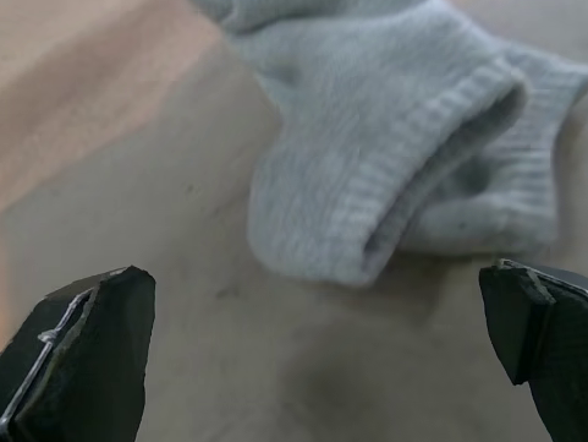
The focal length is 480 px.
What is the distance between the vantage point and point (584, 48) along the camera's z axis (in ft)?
0.472

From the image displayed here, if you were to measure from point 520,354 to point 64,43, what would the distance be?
0.313 m

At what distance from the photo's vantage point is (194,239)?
0.164 m

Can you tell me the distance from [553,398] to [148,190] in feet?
0.503

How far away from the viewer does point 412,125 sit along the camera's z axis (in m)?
0.121

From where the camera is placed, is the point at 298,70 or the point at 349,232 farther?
the point at 298,70

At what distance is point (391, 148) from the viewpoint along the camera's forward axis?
0.122m

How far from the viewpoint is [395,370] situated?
116mm

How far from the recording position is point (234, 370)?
132 mm

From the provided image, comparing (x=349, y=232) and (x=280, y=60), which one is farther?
(x=280, y=60)

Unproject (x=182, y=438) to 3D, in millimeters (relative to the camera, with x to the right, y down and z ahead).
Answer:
(-30, 58, 125)

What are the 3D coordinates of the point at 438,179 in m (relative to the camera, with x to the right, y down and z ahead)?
(0.037, -0.011, 0.125)

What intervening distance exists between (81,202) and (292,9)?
0.117 meters

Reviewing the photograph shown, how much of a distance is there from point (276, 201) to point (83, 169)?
0.117 metres

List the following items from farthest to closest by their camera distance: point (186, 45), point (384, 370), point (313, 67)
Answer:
point (186, 45)
point (313, 67)
point (384, 370)

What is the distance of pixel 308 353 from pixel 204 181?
81 mm

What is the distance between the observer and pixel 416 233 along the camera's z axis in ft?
0.411

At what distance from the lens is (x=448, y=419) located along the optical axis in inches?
4.11

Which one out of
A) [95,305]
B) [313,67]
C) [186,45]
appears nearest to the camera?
[95,305]

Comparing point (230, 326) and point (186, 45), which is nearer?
point (230, 326)

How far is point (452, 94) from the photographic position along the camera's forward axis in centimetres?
12.1

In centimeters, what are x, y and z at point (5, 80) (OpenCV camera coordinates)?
(-18.6, -9.1, 30.0)

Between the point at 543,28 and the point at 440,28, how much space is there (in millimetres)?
43
